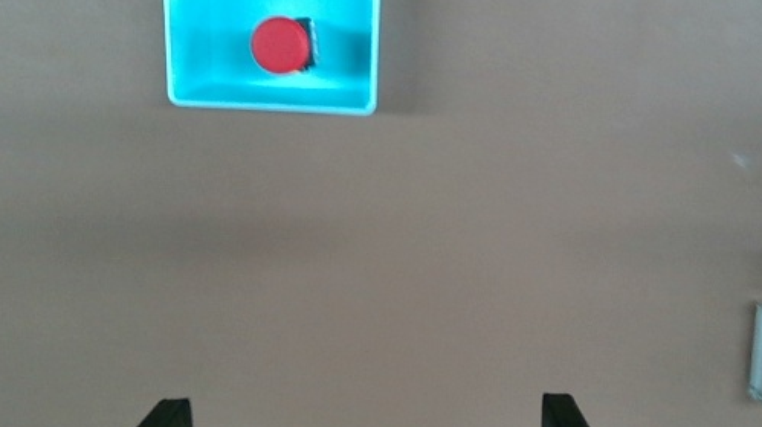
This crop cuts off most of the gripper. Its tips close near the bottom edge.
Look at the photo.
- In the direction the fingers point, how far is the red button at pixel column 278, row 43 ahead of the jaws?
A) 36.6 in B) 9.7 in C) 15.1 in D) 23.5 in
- B
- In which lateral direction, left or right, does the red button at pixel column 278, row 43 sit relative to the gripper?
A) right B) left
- B
